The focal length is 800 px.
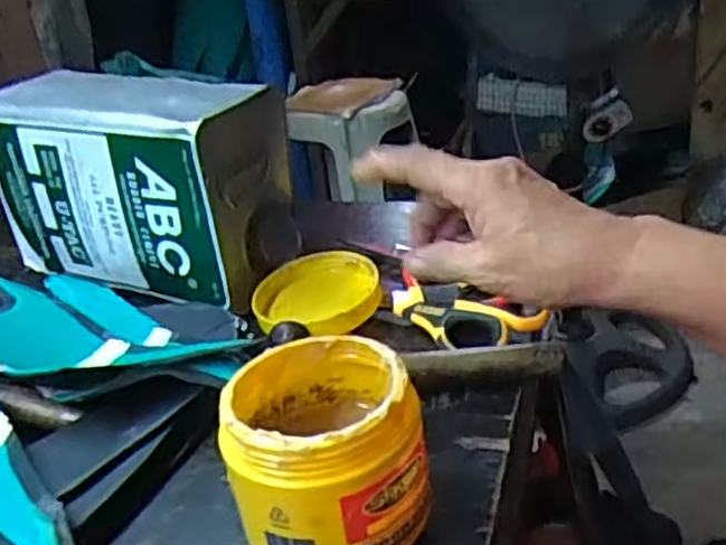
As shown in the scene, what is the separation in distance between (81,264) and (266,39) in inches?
74.00

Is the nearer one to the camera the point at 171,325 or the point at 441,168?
the point at 441,168

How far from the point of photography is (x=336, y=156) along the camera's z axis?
1748mm

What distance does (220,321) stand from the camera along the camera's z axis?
0.551 metres

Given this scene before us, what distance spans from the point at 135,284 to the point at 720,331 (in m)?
0.446

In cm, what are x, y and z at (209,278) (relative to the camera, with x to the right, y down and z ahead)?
(-11.4, 0.4, 59.8)

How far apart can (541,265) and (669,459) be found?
115.1 cm

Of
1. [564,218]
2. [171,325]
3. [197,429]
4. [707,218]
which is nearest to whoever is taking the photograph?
[564,218]

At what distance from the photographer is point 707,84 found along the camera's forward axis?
1685mm

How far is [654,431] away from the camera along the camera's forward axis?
1.494m

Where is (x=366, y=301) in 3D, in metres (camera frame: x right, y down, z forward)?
(0.002, 0.021, 0.563)

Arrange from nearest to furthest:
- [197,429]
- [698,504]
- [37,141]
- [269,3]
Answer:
[197,429], [37,141], [698,504], [269,3]

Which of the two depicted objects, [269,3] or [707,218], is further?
[269,3]

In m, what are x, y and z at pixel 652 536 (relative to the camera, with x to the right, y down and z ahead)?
(0.290, 0.265, 0.788)

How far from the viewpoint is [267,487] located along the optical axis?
13.70 inches

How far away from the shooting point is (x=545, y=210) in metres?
0.380

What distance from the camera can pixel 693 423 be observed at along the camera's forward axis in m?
1.450

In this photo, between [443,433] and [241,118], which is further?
[241,118]

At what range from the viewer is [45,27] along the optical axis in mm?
2171

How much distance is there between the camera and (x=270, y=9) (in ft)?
7.452

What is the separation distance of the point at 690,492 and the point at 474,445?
107.4 cm

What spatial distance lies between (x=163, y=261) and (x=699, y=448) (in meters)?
1.121

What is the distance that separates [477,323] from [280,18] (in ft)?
6.346
